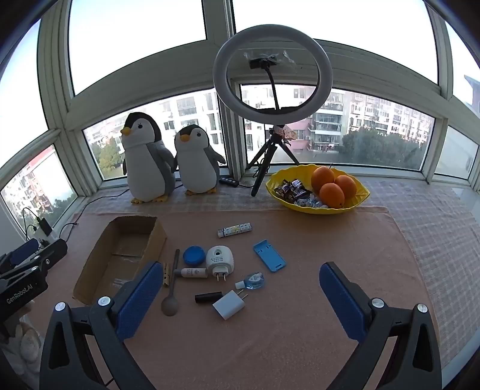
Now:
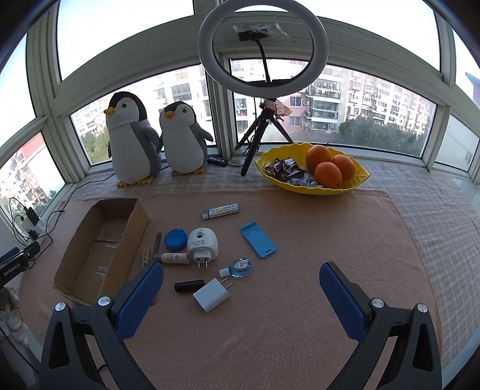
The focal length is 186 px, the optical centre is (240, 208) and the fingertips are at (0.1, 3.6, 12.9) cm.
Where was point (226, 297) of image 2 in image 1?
[242, 306]
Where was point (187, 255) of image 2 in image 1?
[206, 270]
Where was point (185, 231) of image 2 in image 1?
[202, 248]
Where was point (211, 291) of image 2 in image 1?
[228, 301]
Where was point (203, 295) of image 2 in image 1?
[221, 305]
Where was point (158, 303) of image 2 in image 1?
[179, 313]
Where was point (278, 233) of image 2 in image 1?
[287, 250]
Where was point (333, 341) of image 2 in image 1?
[336, 343]
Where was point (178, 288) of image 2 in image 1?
[197, 299]
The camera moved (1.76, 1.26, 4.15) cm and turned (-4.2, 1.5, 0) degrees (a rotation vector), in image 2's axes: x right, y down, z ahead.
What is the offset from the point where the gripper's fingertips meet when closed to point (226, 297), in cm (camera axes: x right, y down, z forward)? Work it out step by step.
Match in image 1: (242, 306)
Lens distortion: too large to triangulate
Depth: about 26.3 cm
Right of the camera: about -2.3 cm
Down from the camera: about 13.7 cm
Offset = (right, down, depth) - fingertips = (-2.3, 13.7, 26.3) - (0.1, 3.6, 12.9) = (-2.4, 10.1, 13.4) cm
Would the fingertips close on that exact spot? no
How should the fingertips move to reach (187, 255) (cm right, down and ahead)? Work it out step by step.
Match in image 1: (206, 270)
Lens distortion: small
With the camera's turn undone = (206, 270) rotated by (4.2, -1.5, 0) degrees = (202, 255)
Parallax in x = 202 - 187 = 15 px
Pixels from centre = 202 - 240 = -38 px
Depth = (focal length * move right - pixels from centre * move ahead) / parallax = (186 * 1.76 - (-38) * 4.15) / 15 = (327.36 - (-157.7)) / 15 = 485.06 / 15 = 32.3 cm
Right of the camera: about -9.7 cm
Down from the camera: about 8.5 cm
Offset = (right, down, depth) - fingertips = (-9.7, 8.5, 32.3) - (0.1, 3.6, 12.9) = (-9.8, 4.9, 19.4) cm
Would the fingertips close on that exact spot? no
